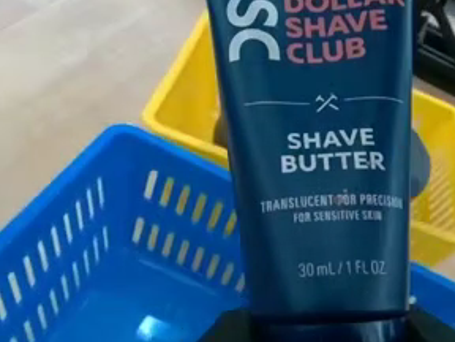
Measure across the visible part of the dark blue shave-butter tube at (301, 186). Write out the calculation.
Physical size ~ 3.1 cm
Opposite edges: (234, 186), (408, 186)
Apparent size = 408 - 234 = 174 px
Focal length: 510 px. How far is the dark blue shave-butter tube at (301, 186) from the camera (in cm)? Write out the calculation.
Distance from the camera = focal length * physical size / apparent size = 510 * 3.1 / 174 = 9.1 cm
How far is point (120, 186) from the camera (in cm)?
19.8
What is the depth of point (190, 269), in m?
0.222
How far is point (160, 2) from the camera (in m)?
0.371
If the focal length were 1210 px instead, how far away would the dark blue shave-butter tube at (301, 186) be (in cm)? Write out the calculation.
Distance from the camera = focal length * physical size / apparent size = 1210 * 3.1 / 174 = 21.6 cm
